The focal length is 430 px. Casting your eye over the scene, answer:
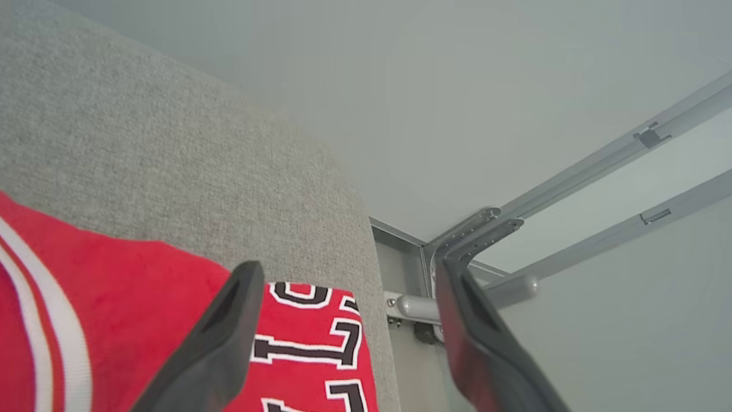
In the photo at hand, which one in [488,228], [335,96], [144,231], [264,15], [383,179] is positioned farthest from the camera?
[488,228]

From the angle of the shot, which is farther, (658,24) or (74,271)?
(658,24)

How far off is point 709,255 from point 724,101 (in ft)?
0.815

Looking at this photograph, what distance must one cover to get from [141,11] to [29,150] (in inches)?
14.61

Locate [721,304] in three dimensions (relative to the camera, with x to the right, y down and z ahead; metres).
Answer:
(0.437, 0.122, 0.531)

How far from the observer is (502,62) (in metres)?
0.573

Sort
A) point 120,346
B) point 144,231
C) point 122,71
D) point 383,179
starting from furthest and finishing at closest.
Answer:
1. point 383,179
2. point 122,71
3. point 144,231
4. point 120,346

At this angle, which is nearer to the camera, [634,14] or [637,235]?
[634,14]

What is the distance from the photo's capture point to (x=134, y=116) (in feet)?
0.735

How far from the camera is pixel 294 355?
180 mm

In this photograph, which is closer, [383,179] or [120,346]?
[120,346]

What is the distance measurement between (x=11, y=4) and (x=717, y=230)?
2.441 ft

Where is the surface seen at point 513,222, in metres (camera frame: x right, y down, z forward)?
(0.275, 0.032, 0.818)

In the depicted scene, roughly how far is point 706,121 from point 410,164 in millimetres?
453

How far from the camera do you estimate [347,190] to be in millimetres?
331

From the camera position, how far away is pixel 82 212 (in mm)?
178

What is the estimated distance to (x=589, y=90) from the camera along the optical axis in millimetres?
621

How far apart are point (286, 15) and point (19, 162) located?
0.386 metres

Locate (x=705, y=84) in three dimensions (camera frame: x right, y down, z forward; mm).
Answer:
(478, -171, 626)

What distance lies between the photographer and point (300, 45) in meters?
0.528

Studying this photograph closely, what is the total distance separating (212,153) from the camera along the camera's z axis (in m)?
0.248

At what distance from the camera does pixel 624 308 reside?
60.8 cm

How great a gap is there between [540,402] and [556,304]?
683 mm
